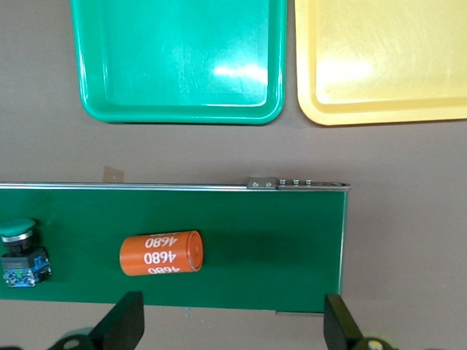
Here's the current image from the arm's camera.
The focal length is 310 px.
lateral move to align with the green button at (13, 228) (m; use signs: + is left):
+0.271
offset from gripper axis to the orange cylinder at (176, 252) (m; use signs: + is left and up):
+0.073, -0.026
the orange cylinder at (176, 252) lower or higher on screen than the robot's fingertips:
higher
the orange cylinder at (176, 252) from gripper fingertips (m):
0.180
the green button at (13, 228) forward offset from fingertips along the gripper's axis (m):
0.194
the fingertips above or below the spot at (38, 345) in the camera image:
above
